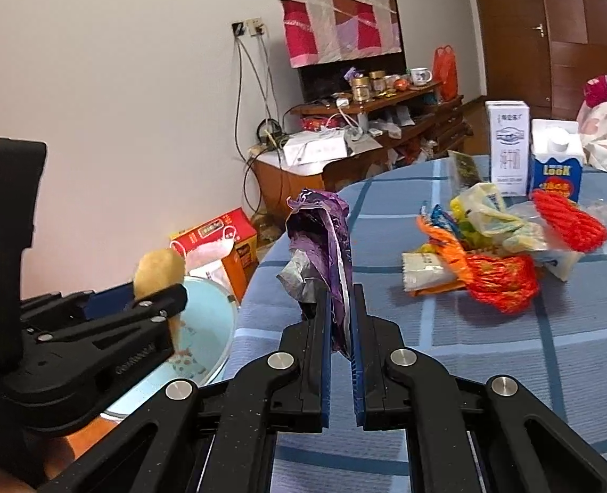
1. How far does the camera sit from the basin @ (206, 328) in metres? Tell me briefly.
The z-distance from the camera to the basin @ (206, 328) is 0.451 metres.
2. How far does the camera sit from the blue checked cloth @ (579, 344) in metres? Tell me briefly.
The blue checked cloth @ (579, 344) lies at roughly 0.184 metres from the camera.
3. How much farther away does the sponge @ (158, 275) sit than the crumpled purple wrapper @ (323, 238) in metres? Tell me briefly.
The depth of the sponge @ (158, 275) exceeds that of the crumpled purple wrapper @ (323, 238) by 0.068 metres.
4. Is the spot at (400, 231) located more distant from the camera compared to the spot at (398, 278)? (yes/no)
yes
5. Looking at this photo, what's the depth of the spot at (331, 429) in metres? Tell me briefly.
The camera sees the spot at (331, 429) at a depth of 0.197 metres.
